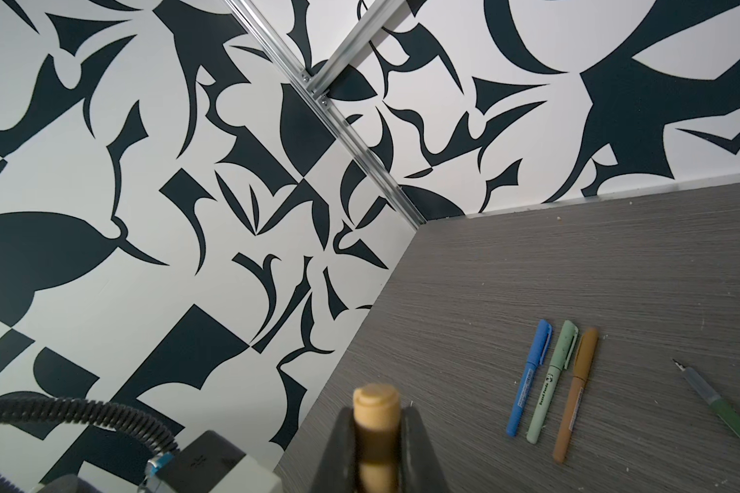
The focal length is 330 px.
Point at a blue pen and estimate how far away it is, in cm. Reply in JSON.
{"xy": [544, 331], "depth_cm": 41.0}
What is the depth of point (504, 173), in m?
0.626
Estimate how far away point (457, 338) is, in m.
0.516
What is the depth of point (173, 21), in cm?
62.7
